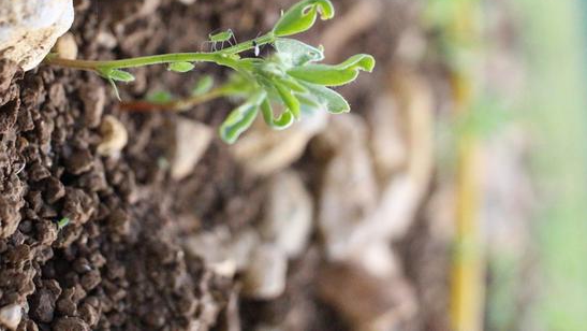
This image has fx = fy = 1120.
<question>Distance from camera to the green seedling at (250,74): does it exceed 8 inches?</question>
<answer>yes</answer>
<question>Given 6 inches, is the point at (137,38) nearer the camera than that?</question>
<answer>no</answer>
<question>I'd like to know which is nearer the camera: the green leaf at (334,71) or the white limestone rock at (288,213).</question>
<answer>the green leaf</answer>
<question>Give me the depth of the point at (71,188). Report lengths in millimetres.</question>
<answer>284 millimetres</answer>
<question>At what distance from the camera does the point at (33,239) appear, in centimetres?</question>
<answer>27.4 centimetres</answer>
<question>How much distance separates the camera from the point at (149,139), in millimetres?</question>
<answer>326 millimetres</answer>
